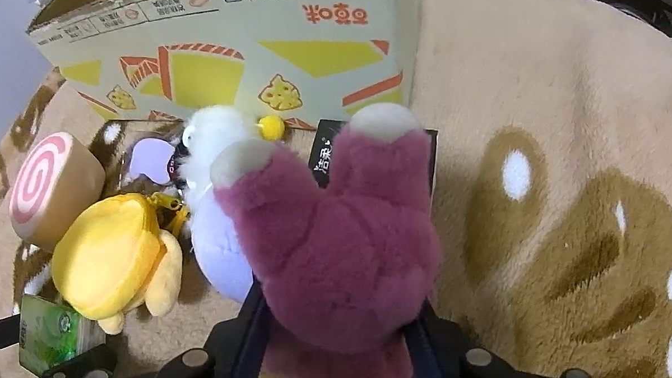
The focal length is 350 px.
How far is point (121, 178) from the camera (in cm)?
21.8
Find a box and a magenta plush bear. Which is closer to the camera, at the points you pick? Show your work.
Box: at (249, 22), depth ≈ 12.9 cm
Magenta plush bear: at (338, 252), depth ≈ 8.7 cm
Depths: 8.7 < 12.9
Closer to the camera: magenta plush bear
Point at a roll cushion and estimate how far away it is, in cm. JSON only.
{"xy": [52, 190], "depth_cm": 16.6}
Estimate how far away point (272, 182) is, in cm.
8.6
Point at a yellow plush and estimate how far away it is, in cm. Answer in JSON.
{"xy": [109, 258], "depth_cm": 14.8}
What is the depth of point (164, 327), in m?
0.17
